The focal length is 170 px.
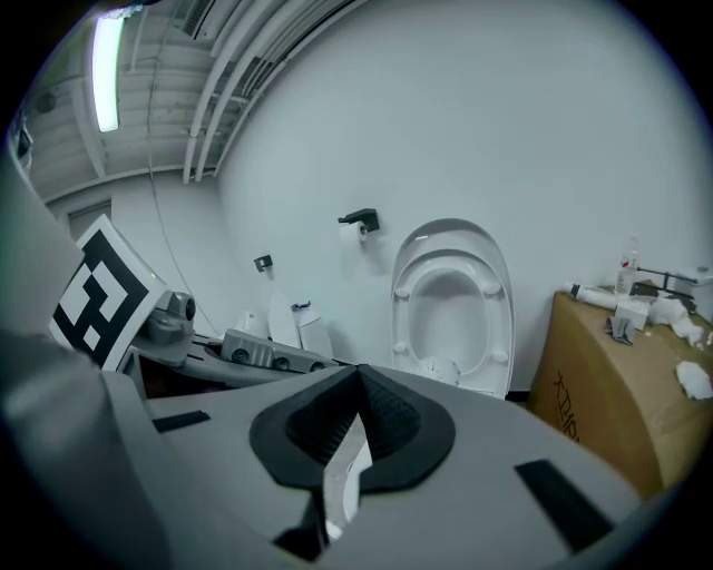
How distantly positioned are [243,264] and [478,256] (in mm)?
2339

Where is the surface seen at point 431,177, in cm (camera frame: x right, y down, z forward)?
(29.3, -43.1, 58.7)

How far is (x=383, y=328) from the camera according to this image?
98.2 cm

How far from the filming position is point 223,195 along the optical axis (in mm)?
1758

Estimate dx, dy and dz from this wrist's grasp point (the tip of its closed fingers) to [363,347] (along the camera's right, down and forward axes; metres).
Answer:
(0.036, 0.401, 1.027)

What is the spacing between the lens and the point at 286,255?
1.290m

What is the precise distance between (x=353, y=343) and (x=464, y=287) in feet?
2.977

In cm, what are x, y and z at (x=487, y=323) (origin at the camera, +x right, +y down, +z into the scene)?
(33.1, 10.4, 36.8)

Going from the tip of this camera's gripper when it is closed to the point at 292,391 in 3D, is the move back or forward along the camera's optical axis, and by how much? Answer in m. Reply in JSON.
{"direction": "back", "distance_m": 0.035}

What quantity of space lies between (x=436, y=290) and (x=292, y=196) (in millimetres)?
1094

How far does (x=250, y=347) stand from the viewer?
4.20 inches

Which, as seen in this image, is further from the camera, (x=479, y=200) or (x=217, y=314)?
(x=217, y=314)

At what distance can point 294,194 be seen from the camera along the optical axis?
1.034 meters

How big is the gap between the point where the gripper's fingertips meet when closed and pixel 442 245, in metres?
0.458

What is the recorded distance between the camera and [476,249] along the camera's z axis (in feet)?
1.318

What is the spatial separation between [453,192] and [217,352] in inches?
30.86

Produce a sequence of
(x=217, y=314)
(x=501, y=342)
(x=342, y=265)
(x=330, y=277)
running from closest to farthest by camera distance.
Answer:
(x=501, y=342)
(x=342, y=265)
(x=330, y=277)
(x=217, y=314)

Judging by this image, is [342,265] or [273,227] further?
[273,227]

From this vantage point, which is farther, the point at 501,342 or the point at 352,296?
the point at 352,296

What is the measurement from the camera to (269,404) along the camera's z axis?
58mm

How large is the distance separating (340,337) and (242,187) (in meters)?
1.791

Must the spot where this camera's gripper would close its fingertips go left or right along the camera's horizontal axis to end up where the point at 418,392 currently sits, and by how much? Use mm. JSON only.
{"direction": "right", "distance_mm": 35}

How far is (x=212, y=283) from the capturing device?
6.011 ft

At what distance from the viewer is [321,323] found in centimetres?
102.7

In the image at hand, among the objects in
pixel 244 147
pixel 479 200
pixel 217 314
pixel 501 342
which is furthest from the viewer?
pixel 217 314

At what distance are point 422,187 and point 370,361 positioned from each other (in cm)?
110.7

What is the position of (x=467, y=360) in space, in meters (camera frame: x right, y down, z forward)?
(0.341, 0.244, 0.452)
